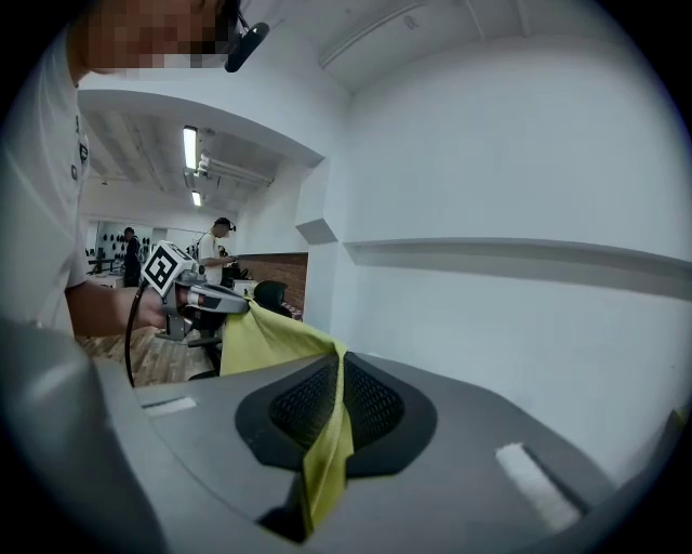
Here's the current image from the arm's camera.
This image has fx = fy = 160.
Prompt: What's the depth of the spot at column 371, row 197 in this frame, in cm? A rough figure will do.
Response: approx. 100 centimetres

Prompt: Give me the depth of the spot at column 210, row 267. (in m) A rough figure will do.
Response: approx. 1.65 metres

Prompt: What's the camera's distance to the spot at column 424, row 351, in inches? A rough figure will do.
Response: approx. 34 inches

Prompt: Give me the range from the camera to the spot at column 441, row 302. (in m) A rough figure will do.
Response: approx. 0.82 metres

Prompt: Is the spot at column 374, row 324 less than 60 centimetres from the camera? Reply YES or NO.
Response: NO

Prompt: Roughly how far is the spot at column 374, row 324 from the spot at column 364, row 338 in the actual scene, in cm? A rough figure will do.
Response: approx. 15 centimetres

